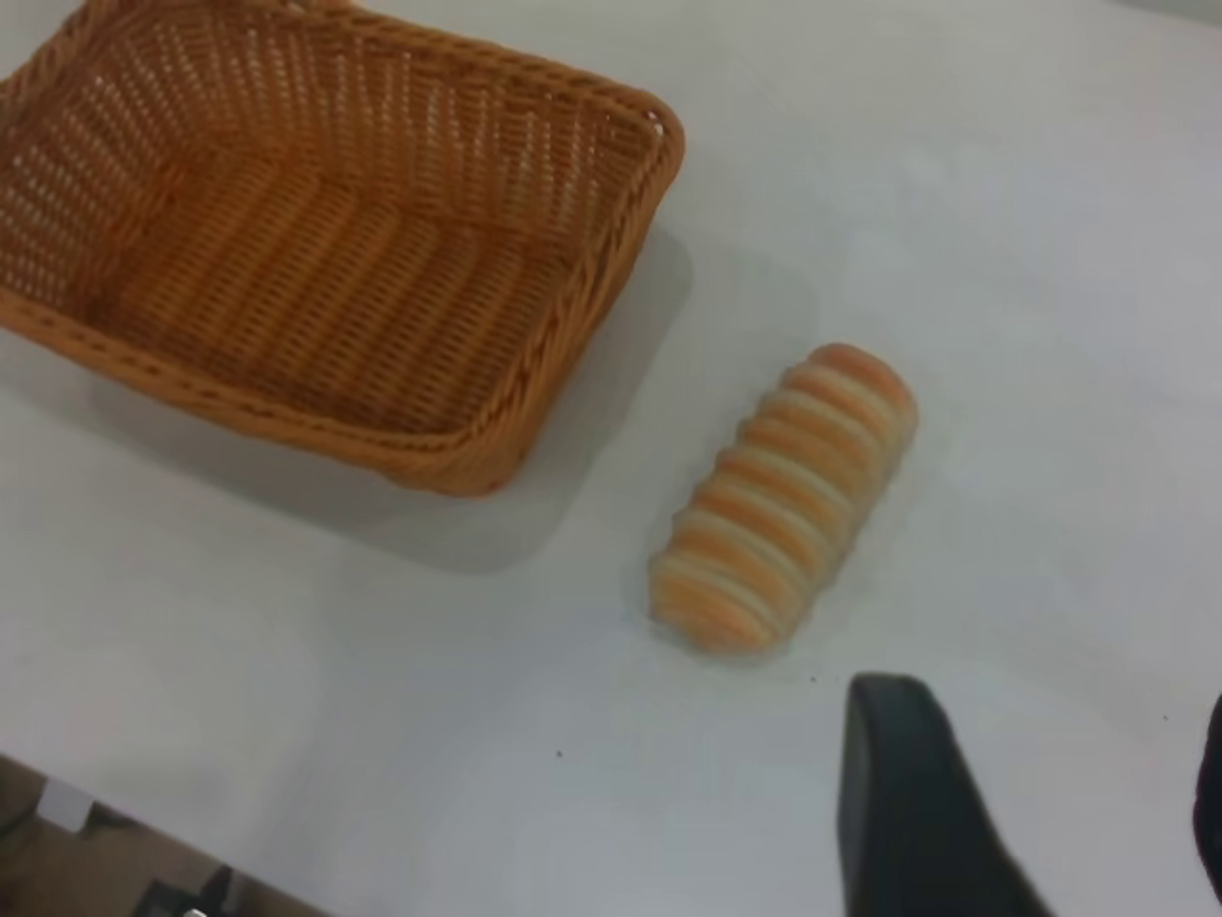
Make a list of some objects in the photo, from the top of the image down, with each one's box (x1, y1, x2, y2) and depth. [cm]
1. brown wicker basket: [0, 0, 684, 495]; 58.1 cm
2. bread loaf: [651, 344, 916, 653]; 44.8 cm

